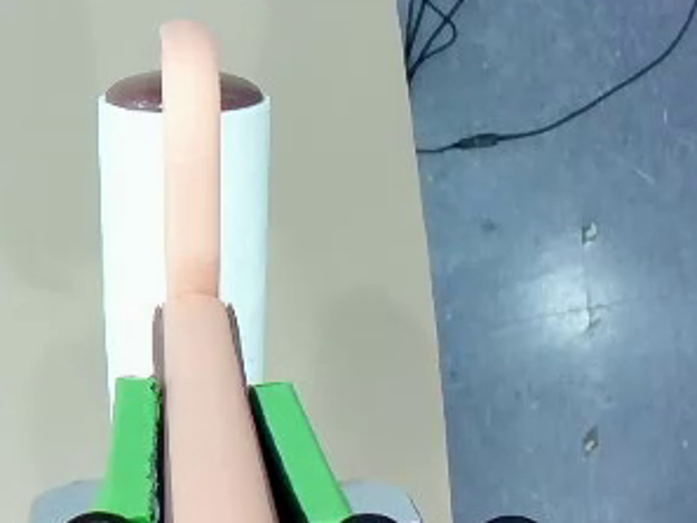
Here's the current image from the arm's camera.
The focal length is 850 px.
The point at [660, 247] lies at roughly 1278 millimeters from the camera.
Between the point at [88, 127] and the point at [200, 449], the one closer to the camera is the point at [200, 449].
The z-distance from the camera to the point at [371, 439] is 373 millimeters.
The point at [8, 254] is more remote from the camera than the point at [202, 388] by 211 millimeters.
